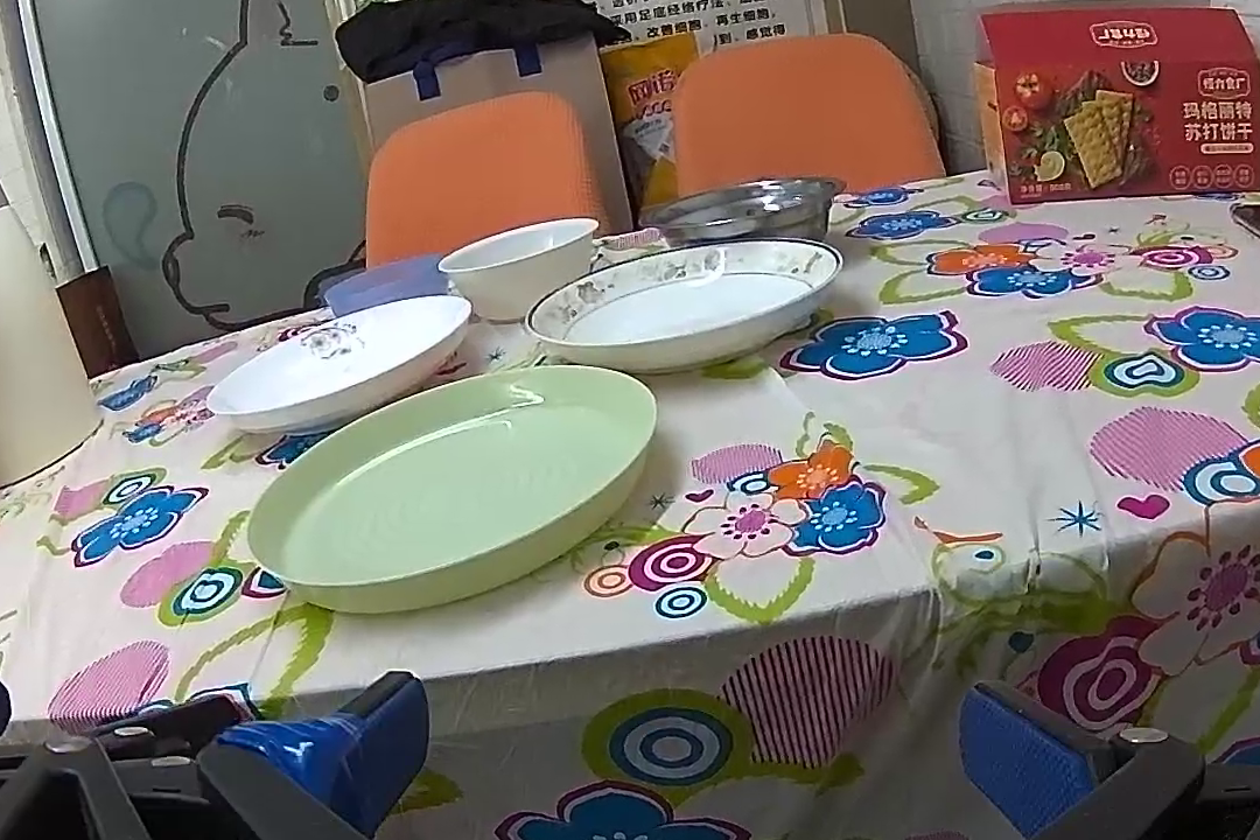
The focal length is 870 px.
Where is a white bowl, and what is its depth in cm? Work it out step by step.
Location: (505, 271)
Opposite edges: (460, 294), (592, 246)
Size in pixels = √((592 − 460)² + (294 − 246)²) = 140 px
Physical size ≈ 9.6 cm
Depth = focal length × physical size / size in pixels = 870 × 9.6 / 140 = 59.7 cm
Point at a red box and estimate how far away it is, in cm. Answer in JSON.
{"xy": [1101, 97], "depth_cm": 58.3}
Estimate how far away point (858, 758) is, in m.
0.28
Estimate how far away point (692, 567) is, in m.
0.29
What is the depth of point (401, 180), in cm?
116.5
